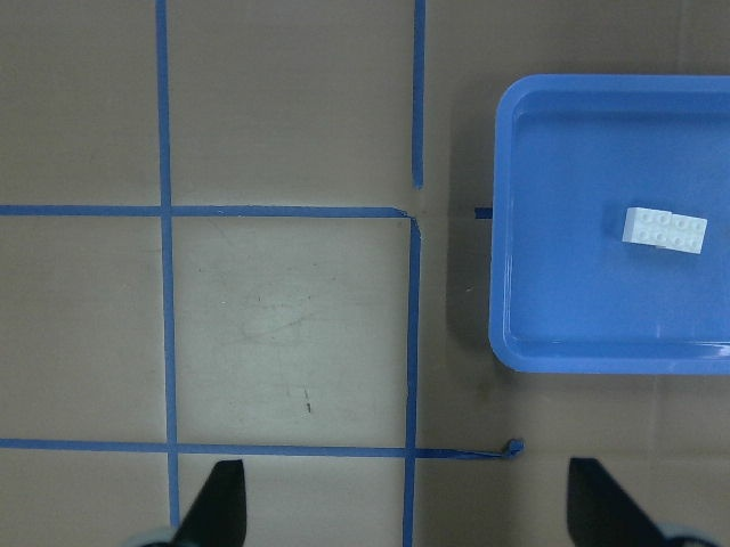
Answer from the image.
To point right at the blue tray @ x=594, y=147, I need to shift 0.197m to the right and 0.139m up.
The camera sees the blue tray at a depth of 0.494m.
